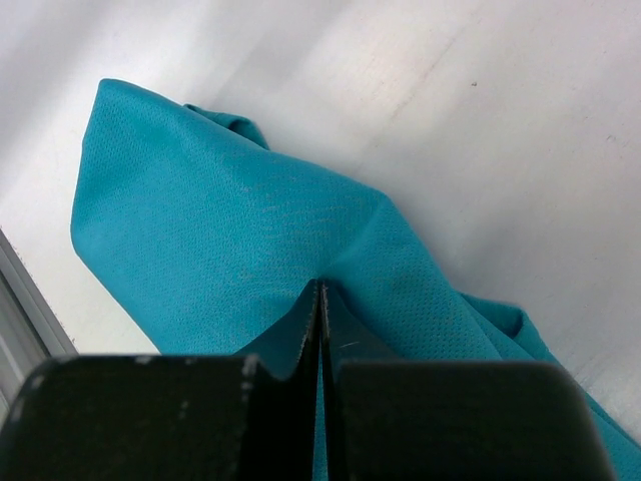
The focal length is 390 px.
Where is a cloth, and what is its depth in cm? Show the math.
Pixel: (203, 227)
Edge pixels: (75, 197), (537, 336)
Span in pixels = √((537 − 75)² + (336 − 197)²) = 482 px
Real span ≈ 20.8 cm
Distance = focal length × real span / span in pixels = 390 × 20.8 / 482 = 16.8 cm
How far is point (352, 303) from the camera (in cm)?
13.9
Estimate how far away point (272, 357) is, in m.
0.079
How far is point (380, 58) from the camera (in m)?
0.181
